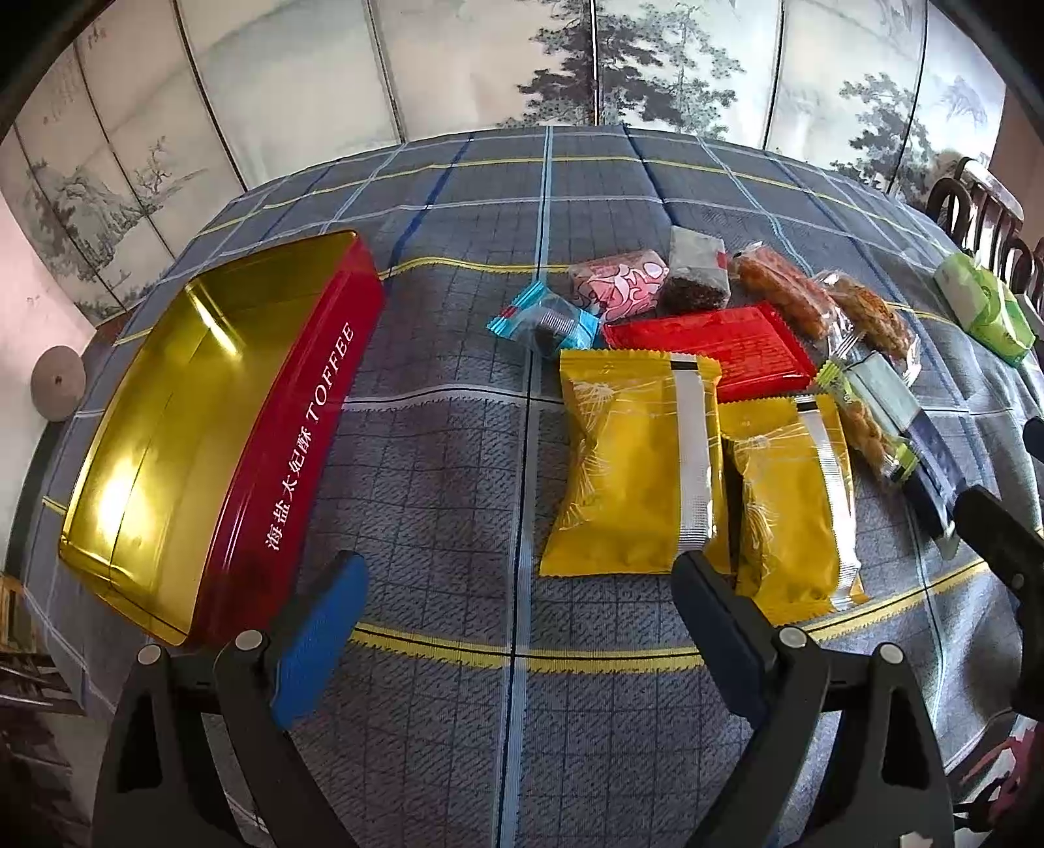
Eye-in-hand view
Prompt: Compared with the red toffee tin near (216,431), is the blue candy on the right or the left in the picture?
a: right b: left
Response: a

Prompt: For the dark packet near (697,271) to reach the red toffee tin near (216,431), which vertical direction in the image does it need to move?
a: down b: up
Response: a

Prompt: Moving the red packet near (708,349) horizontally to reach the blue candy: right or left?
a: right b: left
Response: b

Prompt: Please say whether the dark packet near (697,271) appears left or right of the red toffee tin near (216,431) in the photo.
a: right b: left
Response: a

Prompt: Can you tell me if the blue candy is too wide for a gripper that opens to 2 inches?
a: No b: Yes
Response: a

